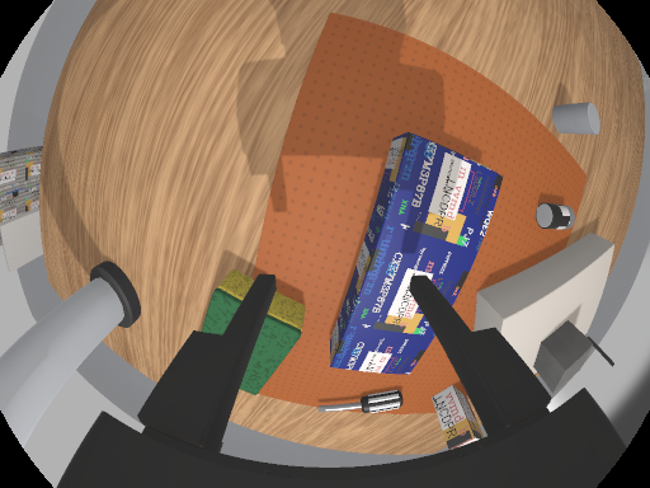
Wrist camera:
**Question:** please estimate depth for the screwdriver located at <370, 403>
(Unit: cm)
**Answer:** Approx. 22.5 cm.

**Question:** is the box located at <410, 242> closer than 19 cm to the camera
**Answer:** Yep.

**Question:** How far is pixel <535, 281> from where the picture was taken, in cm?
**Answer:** Approx. 15.8 cm.

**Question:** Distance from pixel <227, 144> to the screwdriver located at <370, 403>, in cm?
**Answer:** Approx. 30.8 cm.

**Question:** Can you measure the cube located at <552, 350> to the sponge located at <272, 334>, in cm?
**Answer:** Approx. 29.5 cm.

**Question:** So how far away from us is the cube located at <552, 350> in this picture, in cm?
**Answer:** Approx. 13.8 cm.

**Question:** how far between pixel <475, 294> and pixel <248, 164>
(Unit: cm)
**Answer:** Approx. 23.9 cm.

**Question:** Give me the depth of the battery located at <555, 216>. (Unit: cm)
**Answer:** Approx. 13.4 cm.

